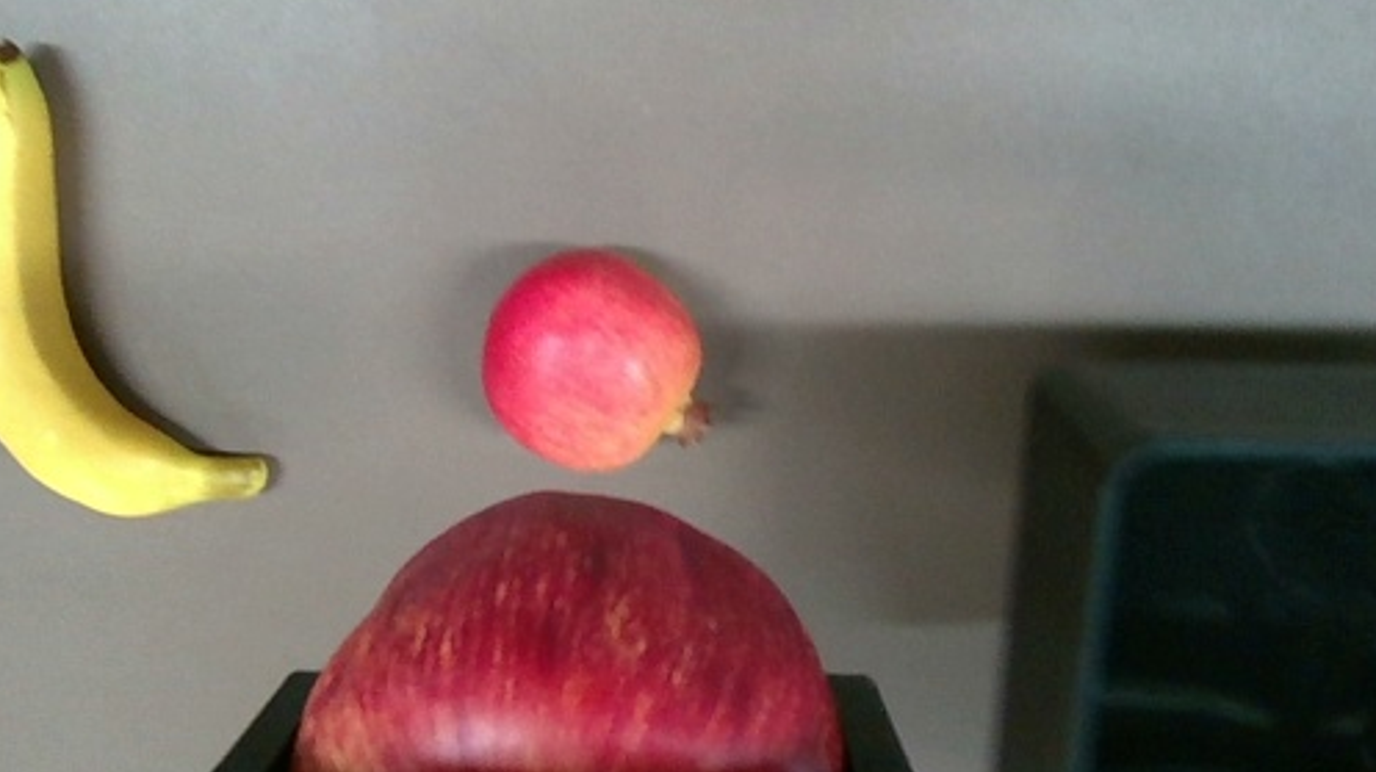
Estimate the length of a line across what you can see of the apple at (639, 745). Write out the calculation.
True span ≈ 6.5 cm
Edge pixels: (294, 745), (843, 745)
Span in pixels = 843 - 294 = 549 px
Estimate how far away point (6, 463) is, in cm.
45.0
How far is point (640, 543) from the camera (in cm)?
13.5
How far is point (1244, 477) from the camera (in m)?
0.436
